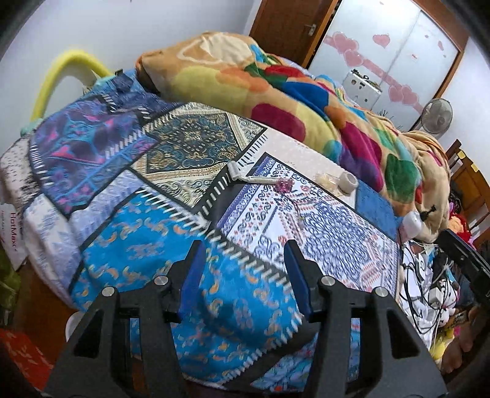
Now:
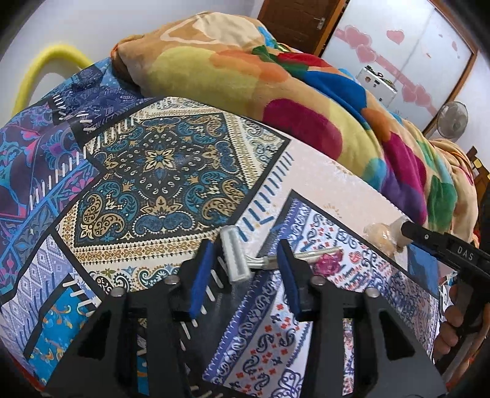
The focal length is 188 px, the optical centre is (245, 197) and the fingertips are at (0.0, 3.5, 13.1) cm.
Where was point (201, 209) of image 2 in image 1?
[217, 155]
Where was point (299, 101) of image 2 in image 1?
[274, 104]
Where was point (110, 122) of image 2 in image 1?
[158, 115]
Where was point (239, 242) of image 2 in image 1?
[236, 167]
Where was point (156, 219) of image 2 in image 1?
[194, 161]
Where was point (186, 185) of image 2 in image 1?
[208, 147]
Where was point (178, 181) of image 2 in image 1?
[204, 145]
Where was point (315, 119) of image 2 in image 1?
[285, 115]
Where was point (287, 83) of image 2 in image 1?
[267, 93]
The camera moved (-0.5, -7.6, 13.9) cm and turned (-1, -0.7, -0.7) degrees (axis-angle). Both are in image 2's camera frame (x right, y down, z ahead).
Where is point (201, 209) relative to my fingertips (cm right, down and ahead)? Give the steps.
Same point in image 1: (217, 155)
Lens distortion: small
Corrected for the turn = (217, 155) rotated by (1, 0.7, 0.7) degrees = (220, 151)
Parallax in y = 151 − 209 = -58 px
Pixels from centre = 151 − 197 = -46 px
Depth = (focal length × move down − pixels from centre × move ahead) ÷ parallax = (188 × (-7.6) − (-46) × 13.9) ÷ (-58) = (-1428.8 − (-639.4)) ÷ (-58) = -789.4 ÷ (-58) = 13.6 cm
Right of the camera = (x − centre x) × depth ÷ focal length = (201 − 245) × 13.6 ÷ 188 = -3.2 cm
Down from the camera = (y − centre y) × depth ÷ focal length = (209 − 197) × 13.6 ÷ 188 = 0.9 cm
Offset = (right, down, depth) − fingertips = (-3.2, 0.9, 13.6) − (0.0, 3.5, 13.1) = (-3.2, -2.6, 0.5) cm
If I closed now, would that point be between the fingertips? no
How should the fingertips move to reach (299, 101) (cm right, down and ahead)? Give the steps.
Same point in image 1: (274, 104)
Lens distortion: too large to triangulate
Depth by eye ≈ 24.3 cm
Right of the camera ≈ 7.9 cm
Down from the camera ≈ -14.2 cm
Offset = (right, down, depth) − fingertips = (7.9, -14.2, 24.3) − (0.0, 3.5, 13.1) = (7.9, -17.7, 11.2) cm
If I closed now, would that point be between the fingertips? no
